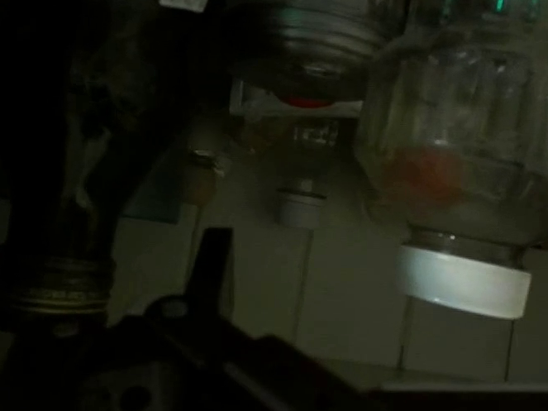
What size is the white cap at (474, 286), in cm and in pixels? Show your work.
Actual size ≈ 3.6 cm
Edges: (399, 270), (526, 297)
Apparent size = √((526 − 399)² + (297 − 270)²) = 130 px
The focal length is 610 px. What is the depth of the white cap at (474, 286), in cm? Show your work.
Depth = focal length × actual size ÷ apparent size = 610 × 3.6 ÷ 130 = 16.9 cm
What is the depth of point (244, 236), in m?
0.436
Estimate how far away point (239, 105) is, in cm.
31.8
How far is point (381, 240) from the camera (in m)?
0.448
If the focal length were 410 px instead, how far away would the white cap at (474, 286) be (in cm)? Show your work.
Depth = focal length × actual size ÷ apparent size = 410 × 3.6 ÷ 130 = 11.4 cm
